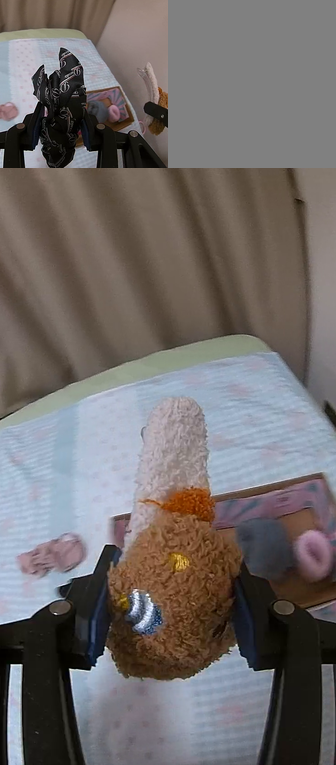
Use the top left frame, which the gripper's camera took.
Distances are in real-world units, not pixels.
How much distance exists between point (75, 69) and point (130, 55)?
0.74 metres

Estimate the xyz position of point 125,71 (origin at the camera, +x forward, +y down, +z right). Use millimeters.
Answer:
(789, -90, 314)

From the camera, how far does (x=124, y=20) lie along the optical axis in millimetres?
688

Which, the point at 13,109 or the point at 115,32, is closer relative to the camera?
the point at 13,109

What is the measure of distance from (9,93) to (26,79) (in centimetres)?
10.3

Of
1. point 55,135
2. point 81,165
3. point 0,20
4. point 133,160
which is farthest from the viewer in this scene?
point 0,20

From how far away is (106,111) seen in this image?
1.397 feet

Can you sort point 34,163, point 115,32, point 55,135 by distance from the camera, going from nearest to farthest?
1. point 55,135
2. point 34,163
3. point 115,32

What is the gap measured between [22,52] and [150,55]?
0.75 m

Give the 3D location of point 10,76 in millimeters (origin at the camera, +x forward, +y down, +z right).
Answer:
(428, -34, -330)

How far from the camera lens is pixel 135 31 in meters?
0.64

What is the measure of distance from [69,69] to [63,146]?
7.0cm

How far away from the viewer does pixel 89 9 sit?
0.69 metres

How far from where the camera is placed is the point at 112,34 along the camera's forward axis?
0.83 metres

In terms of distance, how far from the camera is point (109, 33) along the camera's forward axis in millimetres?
854

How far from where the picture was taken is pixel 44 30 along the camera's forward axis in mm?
707

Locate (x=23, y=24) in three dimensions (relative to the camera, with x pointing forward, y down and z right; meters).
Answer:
(0.593, -0.400, -0.385)

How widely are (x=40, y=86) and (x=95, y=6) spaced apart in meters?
0.83

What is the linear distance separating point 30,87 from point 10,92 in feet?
0.28

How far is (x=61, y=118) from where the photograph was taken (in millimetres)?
85

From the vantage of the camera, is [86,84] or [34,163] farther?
[86,84]

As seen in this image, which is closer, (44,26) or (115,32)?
(44,26)

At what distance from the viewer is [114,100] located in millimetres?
478
